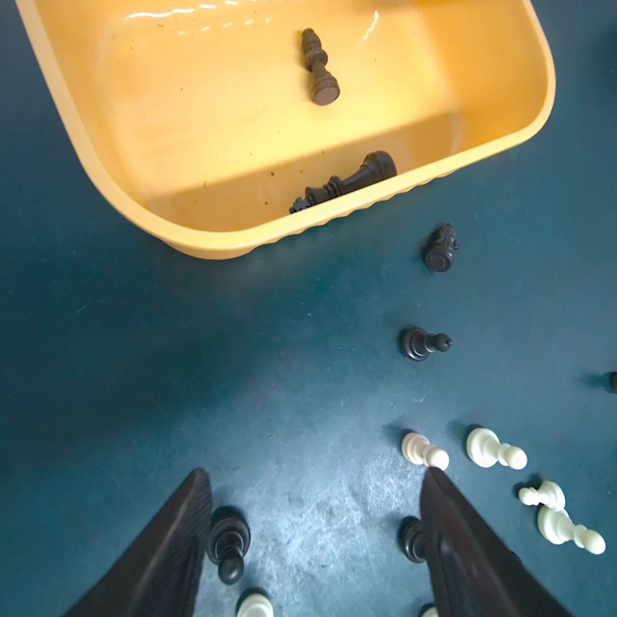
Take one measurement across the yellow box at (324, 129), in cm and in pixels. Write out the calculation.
Actual size ≈ 21.0 cm
Opposite edges: (66, 129), (539, 129)
Size in the image = 539 − 66 = 473 px
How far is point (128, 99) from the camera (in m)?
0.184
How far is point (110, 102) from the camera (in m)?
0.180
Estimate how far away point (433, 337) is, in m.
0.190
